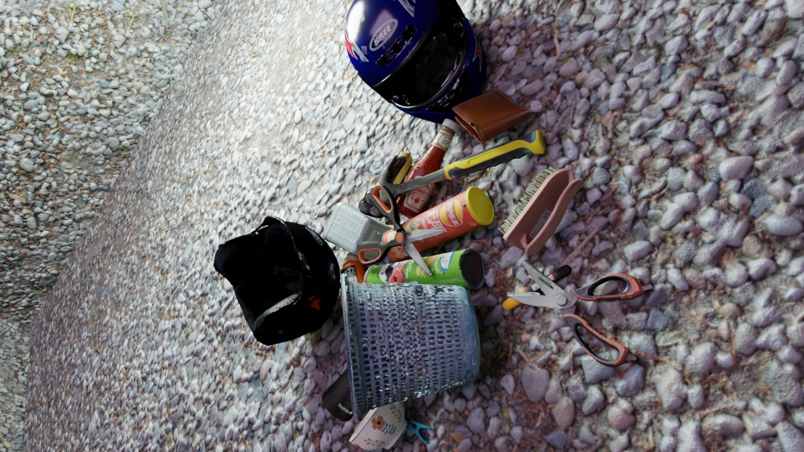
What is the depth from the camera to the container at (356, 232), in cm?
119.4
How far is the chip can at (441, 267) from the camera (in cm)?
103.5
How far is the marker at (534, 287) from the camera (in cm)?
89.2
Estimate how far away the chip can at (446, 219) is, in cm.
105.1
